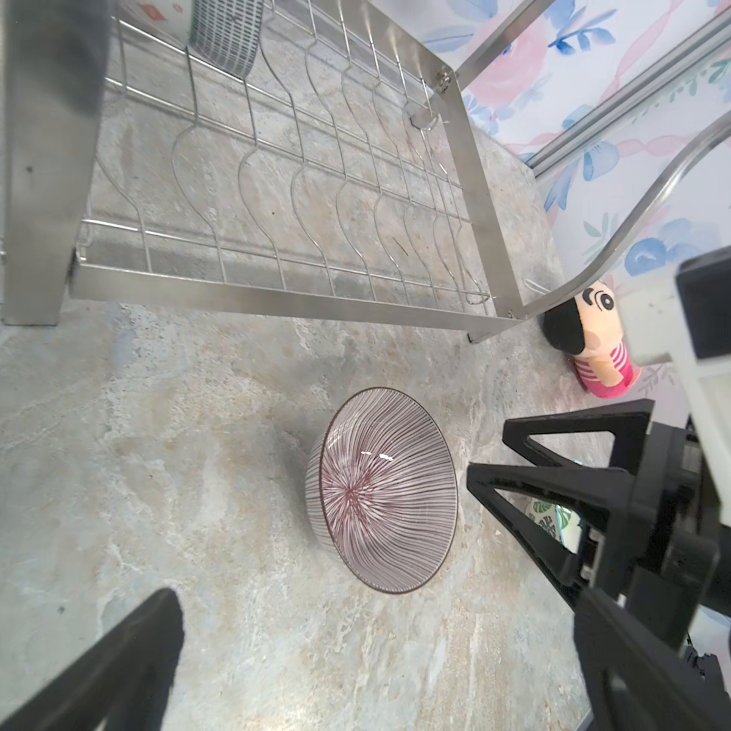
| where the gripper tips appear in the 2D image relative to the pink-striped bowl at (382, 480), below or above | below |
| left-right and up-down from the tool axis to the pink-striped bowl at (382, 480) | 0.2 cm right, 11.1 cm down |
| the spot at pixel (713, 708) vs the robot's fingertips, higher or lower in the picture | lower |
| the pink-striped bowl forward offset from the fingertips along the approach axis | 17.3 cm |
